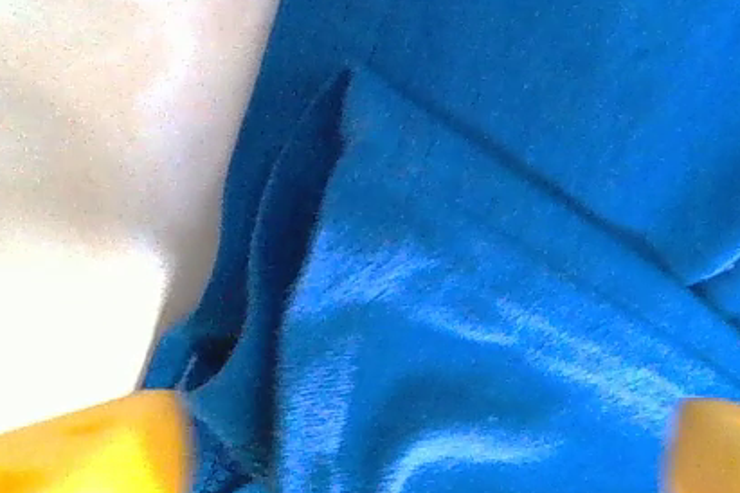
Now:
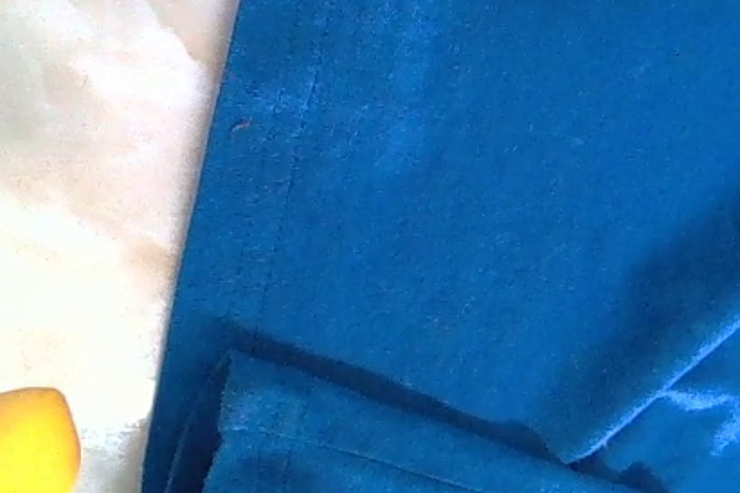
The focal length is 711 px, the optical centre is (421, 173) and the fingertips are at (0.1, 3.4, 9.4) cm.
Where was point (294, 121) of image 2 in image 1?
out of view
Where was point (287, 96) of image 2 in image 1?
out of view
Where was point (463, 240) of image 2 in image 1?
out of view
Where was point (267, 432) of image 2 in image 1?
[389, 161]
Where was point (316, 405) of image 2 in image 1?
[441, 147]
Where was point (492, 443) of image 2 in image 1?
[616, 241]
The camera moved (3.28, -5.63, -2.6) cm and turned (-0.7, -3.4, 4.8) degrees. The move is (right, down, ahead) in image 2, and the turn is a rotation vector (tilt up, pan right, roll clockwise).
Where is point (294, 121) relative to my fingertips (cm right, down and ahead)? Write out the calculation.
Match in image 1: out of view, so can't triangulate
Estimated depth: about 14.4 cm
Right of the camera = (x - centre x) * depth / focal length = (294 - 421) * 14.4 / 711 = -2.6 cm
Down from the camera = (y - centre y) * depth / focal length = (121 - 173) * 14.4 / 711 = -1.1 cm
From the fingertips = (right, down, depth) - fingertips = (-2.6, -1.1, 14.4) - (0.1, 3.4, 9.4) = (-2.7, -4.5, 5.0) cm
Between the fingers? no
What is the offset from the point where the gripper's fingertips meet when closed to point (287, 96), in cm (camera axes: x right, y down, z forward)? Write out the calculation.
Match in image 1: out of view, so can't triangulate
Estimated depth: about 14.2 cm
Right of the camera = (x - centre x) * depth / focal length = (287 - 421) * 14.2 / 711 = -2.7 cm
Down from the camera = (y - centre y) * depth / focal length = (96 - 173) * 14.2 / 711 = -1.5 cm
From the fingertips = (right, down, depth) - fingertips = (-2.7, -1.5, 14.2) - (0.1, 3.4, 9.4) = (-2.8, -4.9, 4.8) cm
Between the fingers? no
